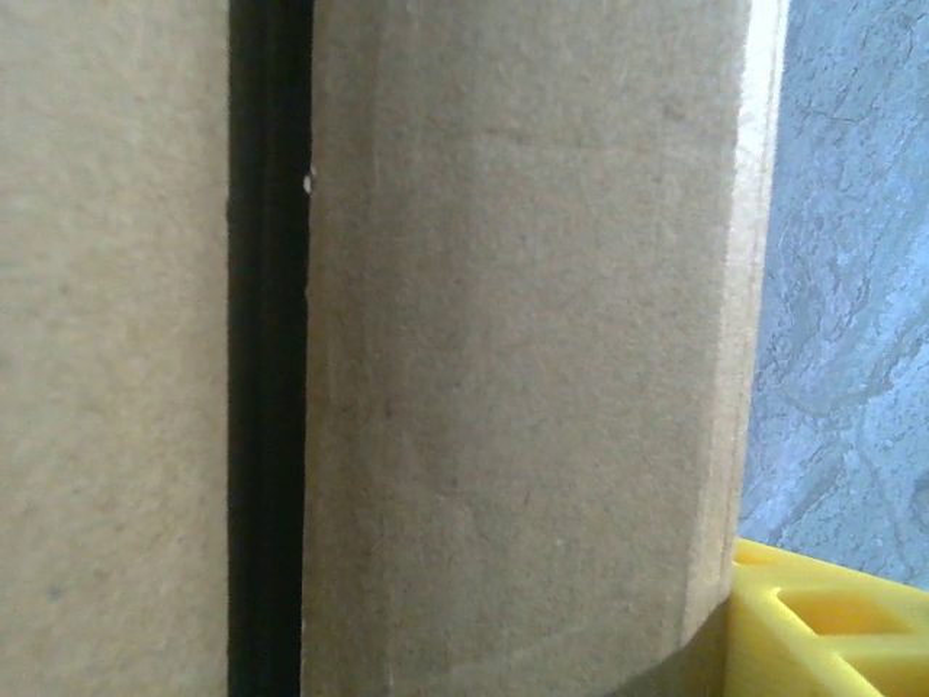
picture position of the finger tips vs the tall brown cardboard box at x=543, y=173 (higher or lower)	lower
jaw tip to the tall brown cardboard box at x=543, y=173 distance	6 cm
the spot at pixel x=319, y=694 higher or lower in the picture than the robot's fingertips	lower
